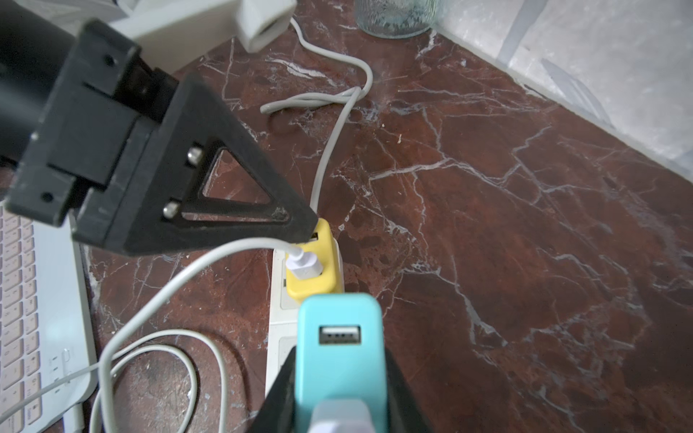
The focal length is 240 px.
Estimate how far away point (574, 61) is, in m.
0.260
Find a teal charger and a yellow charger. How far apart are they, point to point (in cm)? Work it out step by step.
Teal charger: pixel (340, 341), depth ≈ 7.1 cm
Yellow charger: pixel (328, 283), depth ≈ 12.5 cm
Offset across the image ≈ 0.6 cm
Depth offset = 12.5 - 7.1 = 5.4 cm
Total distance = √(offset across the image² + depth offset²) = √(0.6² + 5.4²) = 5.4 cm
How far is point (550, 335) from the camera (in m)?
0.166
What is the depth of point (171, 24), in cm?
9.7
